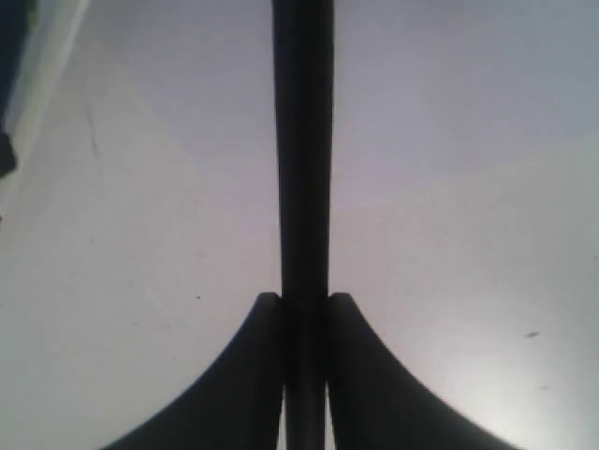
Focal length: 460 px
Input: what depth is the surface at (444, 397) at
In cm, please. Leave out the unit.
Output: 24.6
Input: Give me the range from the camera to the surface at (270, 389). In cm, please. Leave out the unit.
Output: 8.7
Input: The surface at (244, 374): more than 6 cm from the lens or not?
Output: Yes
Input: I need to know if the surface at (390, 103) is closer than 22 cm to the camera.
Output: Yes
Input: Judging by depth only, is the surface at (504, 280) nearer to the viewer than the surface at (262, 53)?
Output: No
Input: Guess how far the surface at (112, 82) is from the lens. In cm, please. Leave out the unit.
Output: 16.9
